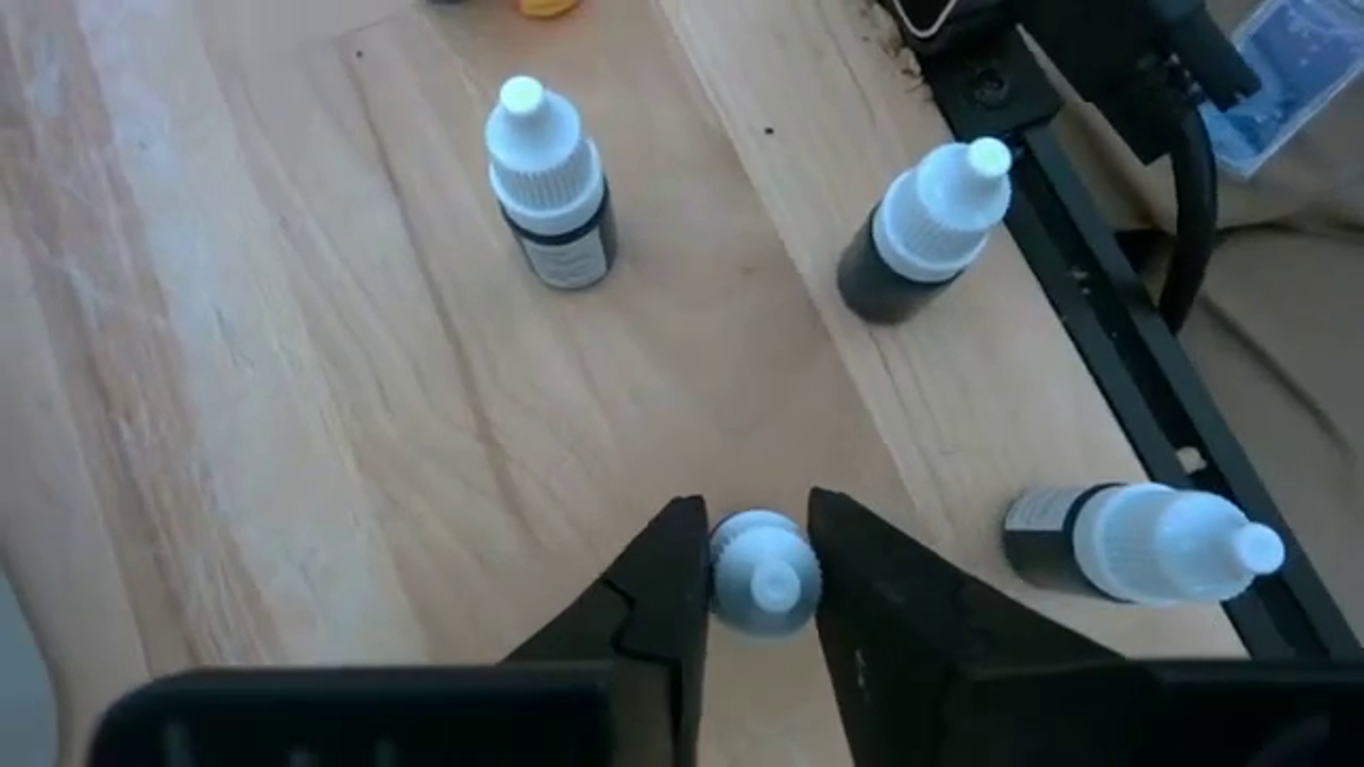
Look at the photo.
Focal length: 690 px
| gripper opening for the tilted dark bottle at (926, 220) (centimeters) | 1.6 |
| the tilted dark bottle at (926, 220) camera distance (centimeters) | 9.9 |
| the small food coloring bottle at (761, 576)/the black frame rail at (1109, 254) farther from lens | black frame rail |
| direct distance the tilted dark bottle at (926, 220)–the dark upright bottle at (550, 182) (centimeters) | 5.4 |
